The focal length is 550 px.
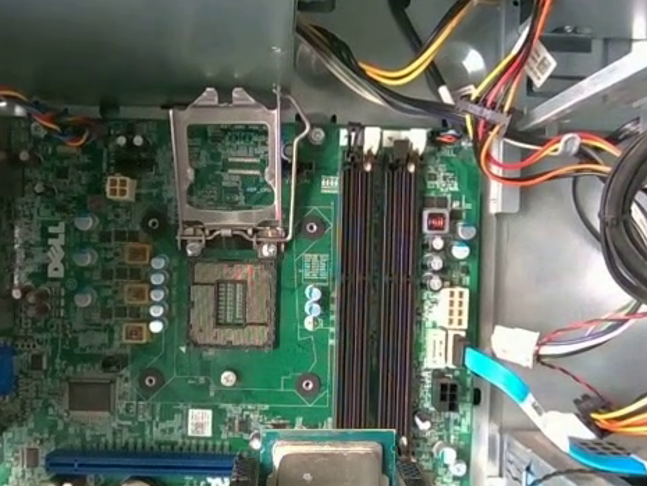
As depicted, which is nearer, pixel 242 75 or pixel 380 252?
pixel 242 75

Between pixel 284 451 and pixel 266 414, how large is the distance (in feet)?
0.366

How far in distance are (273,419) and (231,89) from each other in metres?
0.153

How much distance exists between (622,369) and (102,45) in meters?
0.286

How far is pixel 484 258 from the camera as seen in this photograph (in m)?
0.278

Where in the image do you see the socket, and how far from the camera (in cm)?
[230, 305], 25.6 cm

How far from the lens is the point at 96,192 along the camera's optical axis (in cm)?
25.4

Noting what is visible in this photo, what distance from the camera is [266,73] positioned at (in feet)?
0.718

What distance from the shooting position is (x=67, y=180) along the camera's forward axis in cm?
25.3

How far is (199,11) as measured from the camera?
0.542 ft

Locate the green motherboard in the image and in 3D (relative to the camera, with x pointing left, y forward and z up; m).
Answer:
(95,347), at (0.108, 0.252, -0.049)

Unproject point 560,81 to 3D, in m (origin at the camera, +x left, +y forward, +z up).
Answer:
(-0.115, 0.278, 0.078)

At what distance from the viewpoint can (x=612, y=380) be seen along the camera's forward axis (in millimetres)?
289

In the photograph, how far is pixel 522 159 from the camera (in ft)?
0.881

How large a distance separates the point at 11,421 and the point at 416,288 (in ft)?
0.663

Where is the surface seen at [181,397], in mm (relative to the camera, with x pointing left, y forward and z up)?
(67, 255, -73)

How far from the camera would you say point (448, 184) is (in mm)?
268

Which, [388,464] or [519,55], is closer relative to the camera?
[388,464]
